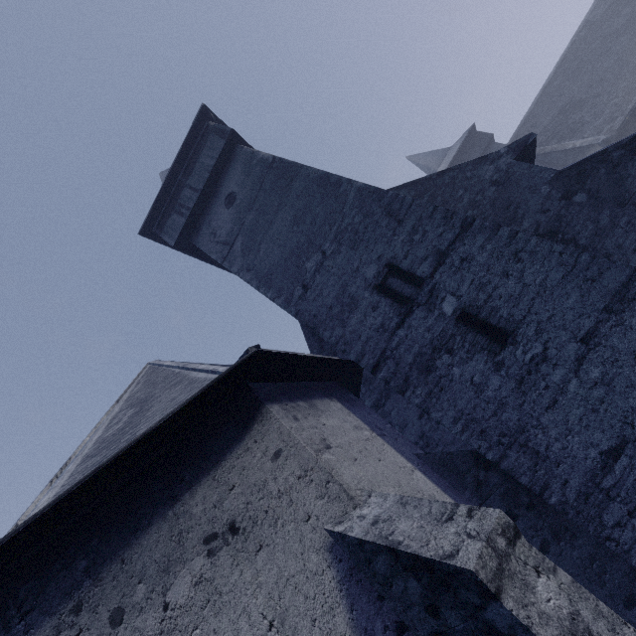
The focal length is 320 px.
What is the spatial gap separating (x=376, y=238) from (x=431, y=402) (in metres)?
3.37

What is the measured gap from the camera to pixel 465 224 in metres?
5.64

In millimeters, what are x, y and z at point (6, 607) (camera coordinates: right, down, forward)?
(-3180, 2957, 3246)

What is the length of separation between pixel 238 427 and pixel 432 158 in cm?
2690

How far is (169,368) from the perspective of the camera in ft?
23.4

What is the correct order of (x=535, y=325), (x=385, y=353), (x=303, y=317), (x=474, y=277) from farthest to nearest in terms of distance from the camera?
(x=303, y=317) → (x=385, y=353) → (x=474, y=277) → (x=535, y=325)

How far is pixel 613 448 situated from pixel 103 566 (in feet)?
20.7

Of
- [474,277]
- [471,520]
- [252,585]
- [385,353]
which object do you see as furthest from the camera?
[385,353]

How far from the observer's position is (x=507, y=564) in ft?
8.08

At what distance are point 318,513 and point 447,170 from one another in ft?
28.1

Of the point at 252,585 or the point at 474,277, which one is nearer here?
the point at 252,585

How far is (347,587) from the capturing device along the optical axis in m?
3.11

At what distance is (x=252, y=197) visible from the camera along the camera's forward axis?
873cm

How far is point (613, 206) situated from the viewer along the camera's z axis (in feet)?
21.4

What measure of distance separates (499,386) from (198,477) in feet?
14.9

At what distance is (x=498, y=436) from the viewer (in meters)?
4.87

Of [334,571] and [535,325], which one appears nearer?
[334,571]

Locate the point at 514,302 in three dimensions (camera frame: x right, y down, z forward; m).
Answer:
(3.12, -0.24, 5.05)

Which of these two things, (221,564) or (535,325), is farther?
(535,325)

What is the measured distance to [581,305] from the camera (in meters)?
4.60

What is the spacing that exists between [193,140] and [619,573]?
1335 centimetres

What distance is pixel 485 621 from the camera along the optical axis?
238 cm

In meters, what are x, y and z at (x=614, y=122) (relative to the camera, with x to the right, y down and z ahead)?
(15.00, -9.87, 16.08)
